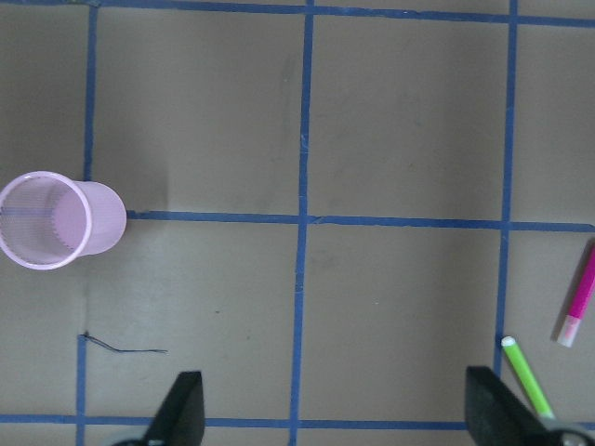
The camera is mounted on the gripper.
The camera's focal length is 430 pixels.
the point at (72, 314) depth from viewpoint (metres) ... 0.490
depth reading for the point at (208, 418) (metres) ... 0.498
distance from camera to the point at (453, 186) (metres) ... 0.498
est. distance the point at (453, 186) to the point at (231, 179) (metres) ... 0.254
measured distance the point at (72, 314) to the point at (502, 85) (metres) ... 0.556
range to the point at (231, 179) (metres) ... 0.490
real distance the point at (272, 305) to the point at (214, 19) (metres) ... 0.329
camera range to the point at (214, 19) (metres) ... 0.484
